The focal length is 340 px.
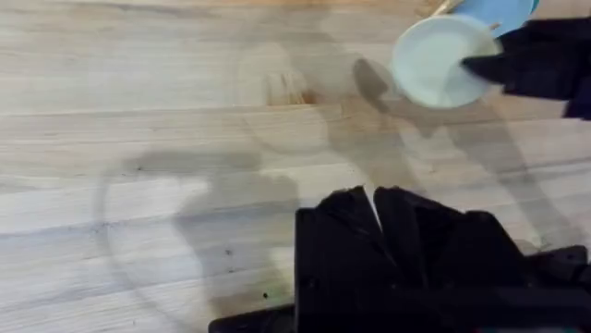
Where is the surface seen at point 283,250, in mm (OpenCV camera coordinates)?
(-14, 116, 487)

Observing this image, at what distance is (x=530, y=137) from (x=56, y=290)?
0.778 meters

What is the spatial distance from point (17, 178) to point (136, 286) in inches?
7.57

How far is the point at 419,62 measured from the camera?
38.6 cm

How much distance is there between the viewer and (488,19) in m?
0.526

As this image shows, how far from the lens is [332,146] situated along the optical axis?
51.0 cm

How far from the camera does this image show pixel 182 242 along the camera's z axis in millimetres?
450

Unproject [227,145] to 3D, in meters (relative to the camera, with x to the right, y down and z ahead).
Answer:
(-0.091, -0.034, 0.468)

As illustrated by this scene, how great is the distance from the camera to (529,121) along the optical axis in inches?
24.15

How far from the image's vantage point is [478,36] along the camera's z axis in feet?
1.131

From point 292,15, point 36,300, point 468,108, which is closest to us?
point 36,300

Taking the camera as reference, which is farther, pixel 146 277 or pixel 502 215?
pixel 502 215

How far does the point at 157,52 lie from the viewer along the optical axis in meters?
0.445

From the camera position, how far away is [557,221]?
62.6 cm

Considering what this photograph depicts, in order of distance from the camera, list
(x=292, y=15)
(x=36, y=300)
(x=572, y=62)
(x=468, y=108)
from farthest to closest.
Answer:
(x=468, y=108) → (x=292, y=15) → (x=36, y=300) → (x=572, y=62)

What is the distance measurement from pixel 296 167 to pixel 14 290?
1.245ft

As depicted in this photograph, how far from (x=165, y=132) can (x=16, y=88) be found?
0.175 meters

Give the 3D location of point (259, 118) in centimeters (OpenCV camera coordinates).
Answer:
(-4.8, -7.3, 48.0)

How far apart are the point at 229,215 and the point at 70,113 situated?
23.6 cm

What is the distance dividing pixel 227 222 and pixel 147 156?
13.7 centimetres

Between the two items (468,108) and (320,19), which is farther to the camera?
(468,108)

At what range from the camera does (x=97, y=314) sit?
1.384 ft

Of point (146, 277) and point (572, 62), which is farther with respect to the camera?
point (146, 277)
